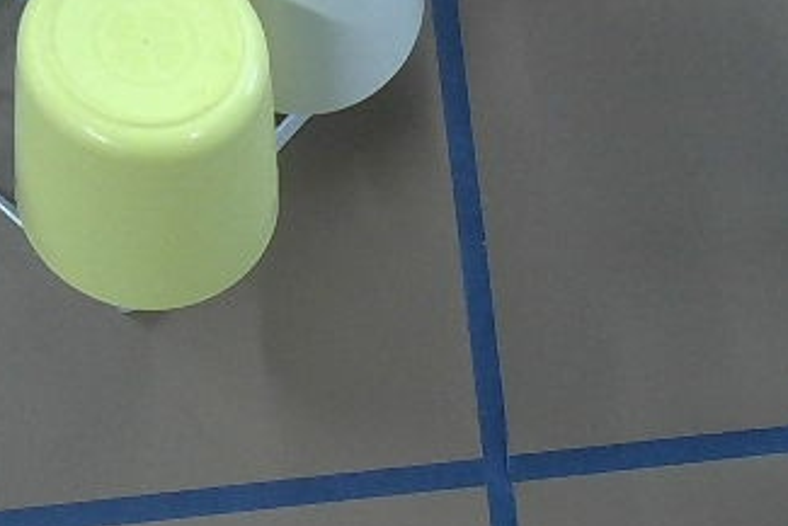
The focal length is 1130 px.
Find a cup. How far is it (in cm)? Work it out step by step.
Pixel: (149, 185)
Edge pixels: (15, 127), (272, 127)
Size in the image = 272 − 15 = 257 px
True size ≈ 6.1 cm
Distance from the camera = focal length × true size / size in the image = 1130 × 6.1 / 257 = 26.8 cm
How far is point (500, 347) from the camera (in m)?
0.412
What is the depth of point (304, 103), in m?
0.332
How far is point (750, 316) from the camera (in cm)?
41.4
